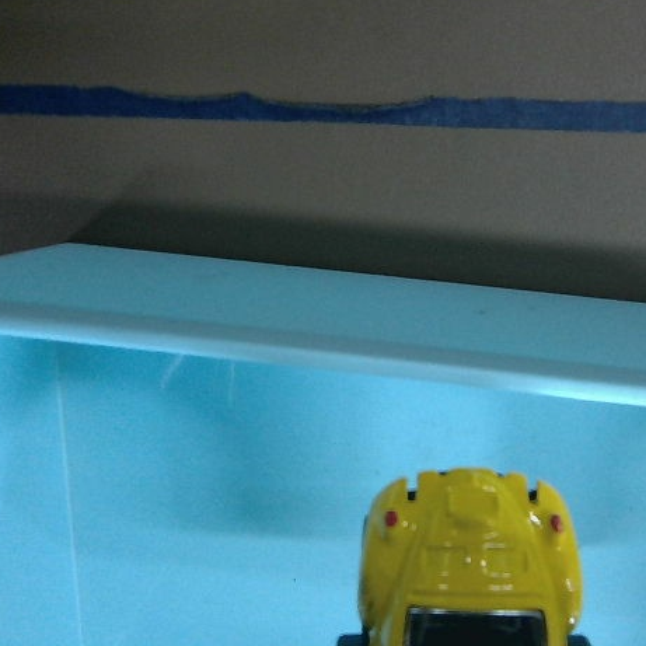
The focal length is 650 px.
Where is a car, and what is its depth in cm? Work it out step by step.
Location: (470, 566)
Edges: (362, 562), (579, 562)
Apparent size = 579 − 362 = 217 px
Actual size ≈ 4.6 cm
Depth = focal length × actual size ÷ apparent size = 650 × 4.6 ÷ 217 = 13.8 cm
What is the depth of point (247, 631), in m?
0.285
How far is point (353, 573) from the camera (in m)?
0.272
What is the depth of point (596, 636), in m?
0.274
